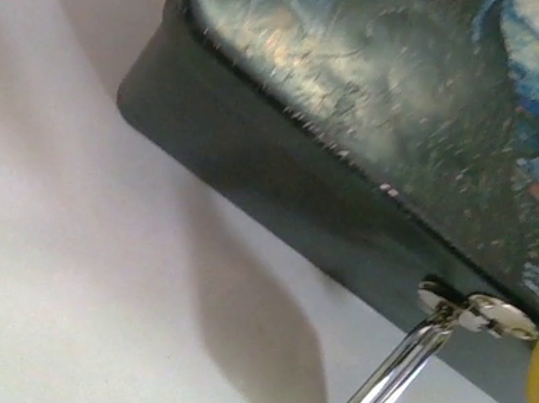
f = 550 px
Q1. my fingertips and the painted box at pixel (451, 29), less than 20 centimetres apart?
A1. Yes.

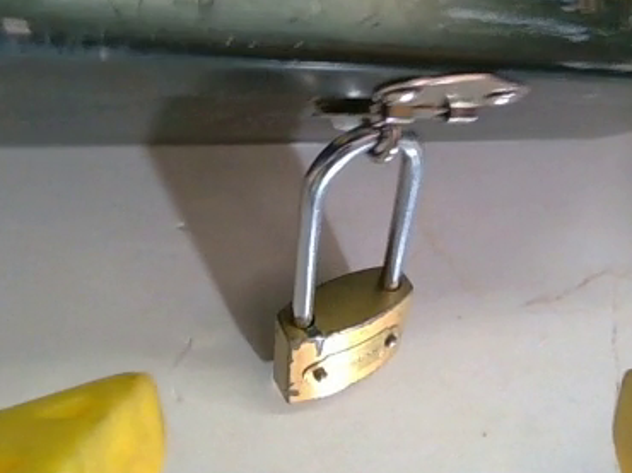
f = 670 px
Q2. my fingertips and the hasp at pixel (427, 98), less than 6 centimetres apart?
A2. Yes.

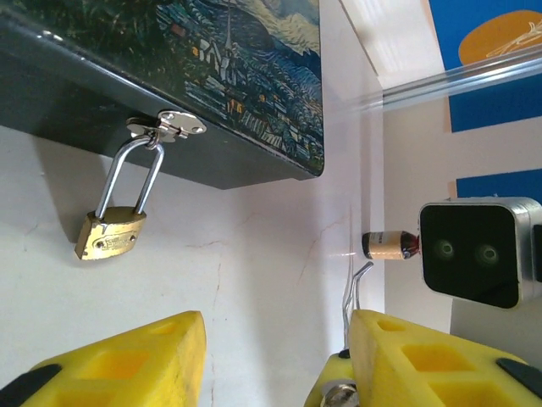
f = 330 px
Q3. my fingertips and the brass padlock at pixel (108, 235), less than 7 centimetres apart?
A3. No.

